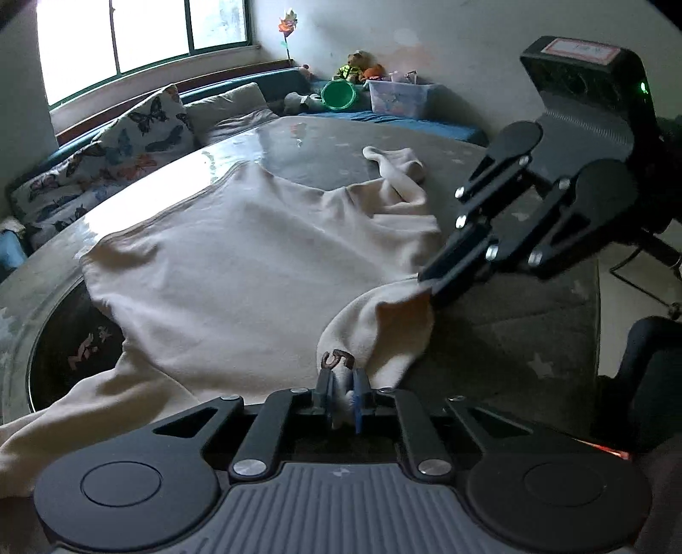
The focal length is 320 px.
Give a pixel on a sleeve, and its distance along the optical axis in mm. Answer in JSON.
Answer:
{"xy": [400, 175], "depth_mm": 345}

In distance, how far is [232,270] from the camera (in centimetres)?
26.5

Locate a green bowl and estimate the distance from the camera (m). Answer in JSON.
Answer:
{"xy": [339, 95], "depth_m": 1.894}

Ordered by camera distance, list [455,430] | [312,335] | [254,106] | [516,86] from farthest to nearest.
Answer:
[254,106] → [516,86] → [312,335] → [455,430]

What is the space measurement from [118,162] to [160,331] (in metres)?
1.636

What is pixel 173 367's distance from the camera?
0.172 m

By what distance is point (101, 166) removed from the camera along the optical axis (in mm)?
1174

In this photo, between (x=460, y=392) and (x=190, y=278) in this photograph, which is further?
(x=190, y=278)

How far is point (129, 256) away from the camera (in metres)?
0.282

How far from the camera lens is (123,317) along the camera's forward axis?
0.215 metres

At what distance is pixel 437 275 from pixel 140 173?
1.720 meters

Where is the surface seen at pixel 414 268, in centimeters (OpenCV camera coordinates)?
(5.7, -2.5, 25.0)

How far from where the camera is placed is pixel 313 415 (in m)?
0.096

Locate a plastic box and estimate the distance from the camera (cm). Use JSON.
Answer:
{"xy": [400, 98], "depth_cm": 167.7}

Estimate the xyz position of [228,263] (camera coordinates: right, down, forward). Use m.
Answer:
(-0.102, -0.032, 0.271)

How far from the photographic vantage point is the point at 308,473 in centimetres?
6.2

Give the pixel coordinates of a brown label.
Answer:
(336, 360)

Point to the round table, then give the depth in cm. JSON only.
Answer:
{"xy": [511, 354], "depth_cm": 19.7}

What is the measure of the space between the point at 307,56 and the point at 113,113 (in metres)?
1.608

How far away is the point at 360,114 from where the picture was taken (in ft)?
5.888

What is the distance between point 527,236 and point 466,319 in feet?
0.259

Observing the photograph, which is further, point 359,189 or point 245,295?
point 359,189
